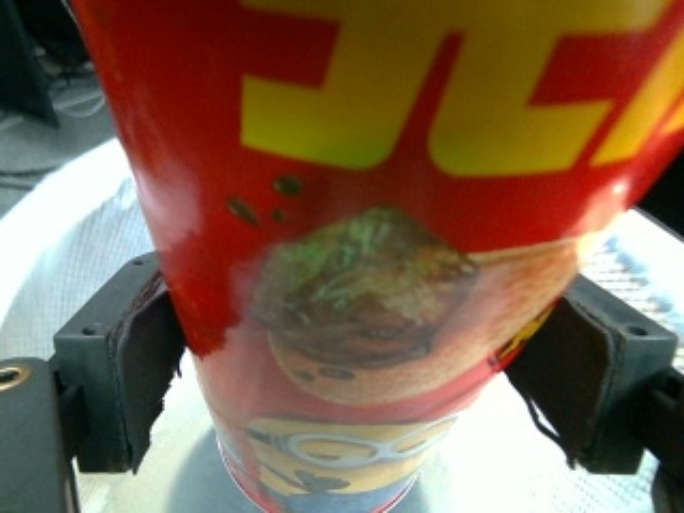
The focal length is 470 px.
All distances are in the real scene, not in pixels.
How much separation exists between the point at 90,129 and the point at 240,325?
1933 millimetres

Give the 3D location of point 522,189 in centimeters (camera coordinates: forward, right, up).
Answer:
(4.4, 1.6, 0.6)

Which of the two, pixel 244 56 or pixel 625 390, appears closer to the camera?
pixel 244 56

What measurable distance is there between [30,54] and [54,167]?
366mm

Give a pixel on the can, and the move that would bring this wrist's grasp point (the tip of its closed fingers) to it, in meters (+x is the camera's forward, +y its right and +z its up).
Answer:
[362, 214], offset (-0.070, 0.002, 0.011)

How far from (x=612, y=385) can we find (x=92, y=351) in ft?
0.256

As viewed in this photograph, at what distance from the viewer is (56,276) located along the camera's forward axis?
0.164 m

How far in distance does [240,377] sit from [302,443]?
0.057 ft

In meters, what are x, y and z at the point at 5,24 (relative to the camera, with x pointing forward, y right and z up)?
(1.260, -0.980, 0.676)

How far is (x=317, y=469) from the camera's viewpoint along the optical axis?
0.082 m

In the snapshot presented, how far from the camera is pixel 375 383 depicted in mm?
64

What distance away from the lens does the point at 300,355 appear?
0.196ft

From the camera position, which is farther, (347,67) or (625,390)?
(625,390)

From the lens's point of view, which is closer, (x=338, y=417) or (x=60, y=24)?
(x=338, y=417)

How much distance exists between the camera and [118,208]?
183 mm

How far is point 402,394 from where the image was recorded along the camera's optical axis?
0.219 feet

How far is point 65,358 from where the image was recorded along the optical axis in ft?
0.213

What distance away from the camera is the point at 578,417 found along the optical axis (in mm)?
79
